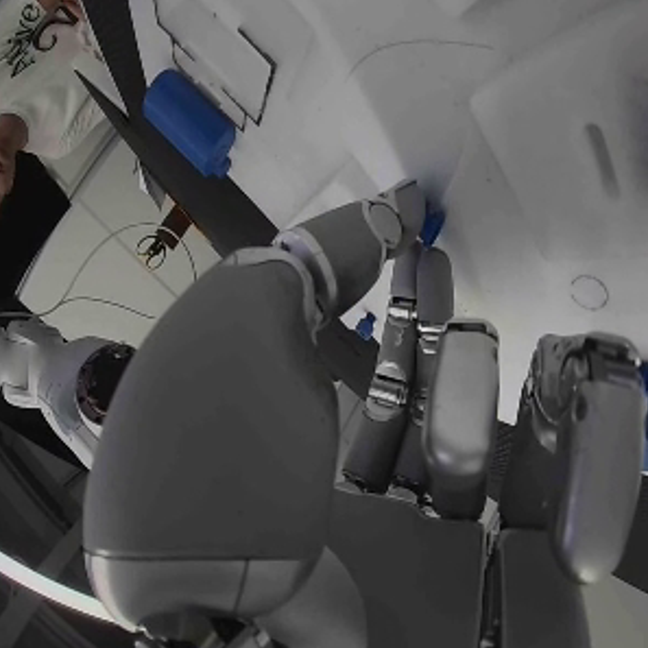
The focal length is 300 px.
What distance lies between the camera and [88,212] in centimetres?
113.1

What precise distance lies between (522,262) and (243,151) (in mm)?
180

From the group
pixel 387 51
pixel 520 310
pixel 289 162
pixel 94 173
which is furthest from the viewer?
pixel 94 173

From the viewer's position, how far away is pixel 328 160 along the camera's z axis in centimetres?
13.9

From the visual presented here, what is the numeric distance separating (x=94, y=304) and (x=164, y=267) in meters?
0.41

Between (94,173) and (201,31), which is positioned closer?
(201,31)

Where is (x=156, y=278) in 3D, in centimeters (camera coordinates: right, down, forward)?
(-83.3, -18.0, 133.1)

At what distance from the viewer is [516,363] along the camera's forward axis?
0.15 meters

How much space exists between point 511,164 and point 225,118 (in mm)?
156

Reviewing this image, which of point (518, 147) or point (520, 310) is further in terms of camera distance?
point (520, 310)

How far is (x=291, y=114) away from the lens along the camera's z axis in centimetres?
12.9

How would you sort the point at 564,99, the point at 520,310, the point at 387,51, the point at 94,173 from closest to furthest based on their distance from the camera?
the point at 564,99, the point at 387,51, the point at 520,310, the point at 94,173

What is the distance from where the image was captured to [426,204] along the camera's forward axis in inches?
4.45

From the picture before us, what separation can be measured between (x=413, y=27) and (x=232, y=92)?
0.09 metres

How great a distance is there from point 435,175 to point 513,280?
4.7cm

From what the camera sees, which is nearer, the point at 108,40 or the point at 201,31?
the point at 201,31

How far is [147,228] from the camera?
127.0cm

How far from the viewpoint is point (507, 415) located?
20.6cm

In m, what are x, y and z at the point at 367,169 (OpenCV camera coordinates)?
(0.019, -0.055, 0.123)

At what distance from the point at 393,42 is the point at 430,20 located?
0.01 meters

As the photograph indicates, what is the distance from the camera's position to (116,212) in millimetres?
1189

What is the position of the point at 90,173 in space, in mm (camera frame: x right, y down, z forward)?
(-1123, -573, 1096)

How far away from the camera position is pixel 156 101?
0.14 metres
